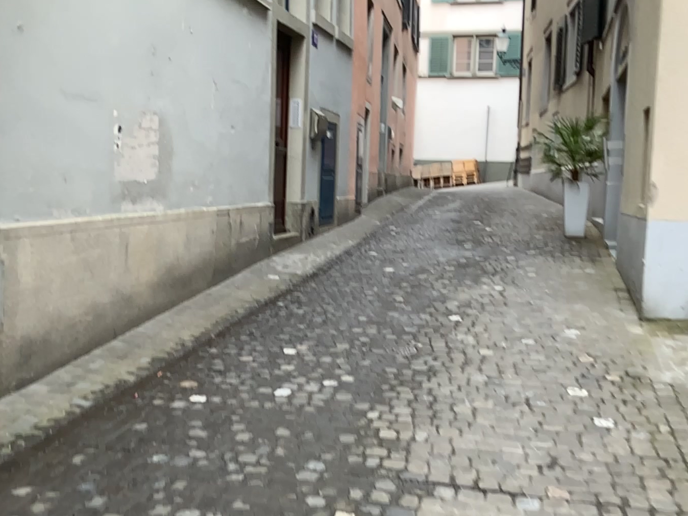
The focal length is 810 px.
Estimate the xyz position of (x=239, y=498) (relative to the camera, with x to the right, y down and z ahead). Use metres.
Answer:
(-0.39, 0.89, 3.03)

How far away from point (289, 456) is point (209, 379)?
1.05m

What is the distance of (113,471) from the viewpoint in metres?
3.21

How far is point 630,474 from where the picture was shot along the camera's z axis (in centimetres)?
326

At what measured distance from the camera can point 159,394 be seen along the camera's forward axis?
4.07 meters

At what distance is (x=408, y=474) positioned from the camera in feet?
10.6

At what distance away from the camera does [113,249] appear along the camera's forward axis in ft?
16.0

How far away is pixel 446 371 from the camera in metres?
4.47

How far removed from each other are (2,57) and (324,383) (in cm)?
222

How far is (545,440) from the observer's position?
3.59 metres

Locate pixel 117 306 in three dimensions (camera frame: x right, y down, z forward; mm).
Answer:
(-1381, 297, 4973)

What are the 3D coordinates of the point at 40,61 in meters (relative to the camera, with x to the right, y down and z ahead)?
(-1.52, -0.99, 4.09)

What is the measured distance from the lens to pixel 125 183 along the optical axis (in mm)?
4958

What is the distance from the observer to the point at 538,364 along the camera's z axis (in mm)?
4633
